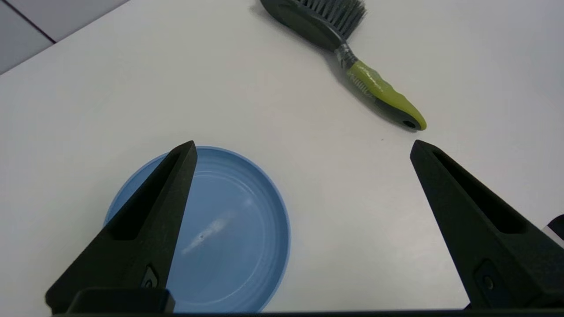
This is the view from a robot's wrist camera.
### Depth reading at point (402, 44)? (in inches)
The estimated depth of point (402, 44) from the camera is 15.2 inches.

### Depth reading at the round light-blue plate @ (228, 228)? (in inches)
The estimated depth of the round light-blue plate @ (228, 228) from the camera is 12.6 inches.

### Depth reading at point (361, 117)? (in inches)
The estimated depth of point (361, 117) from the camera is 14.2 inches.

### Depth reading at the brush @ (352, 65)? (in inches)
The estimated depth of the brush @ (352, 65) from the camera is 13.6 inches.

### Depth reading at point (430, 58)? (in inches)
The estimated depth of point (430, 58) from the camera is 15.0 inches.

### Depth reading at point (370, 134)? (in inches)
The estimated depth of point (370, 134) from the camera is 13.9 inches.

